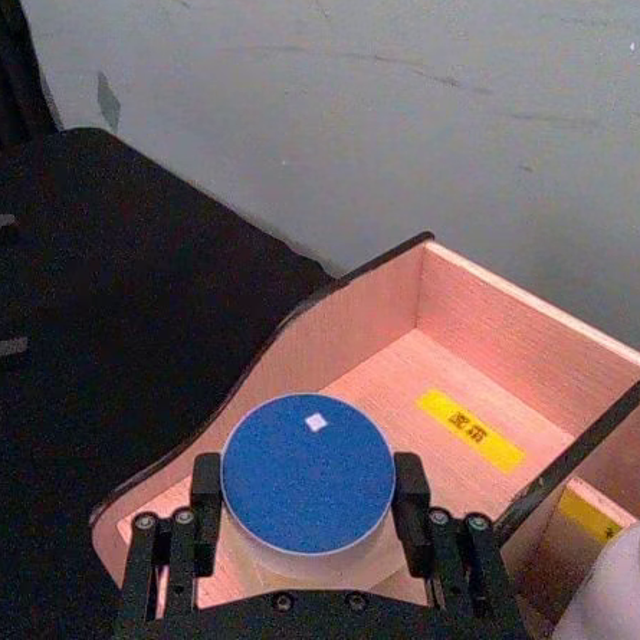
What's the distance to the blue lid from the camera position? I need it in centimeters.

Somewhere near 15.3 cm.

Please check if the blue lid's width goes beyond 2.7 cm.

Yes.

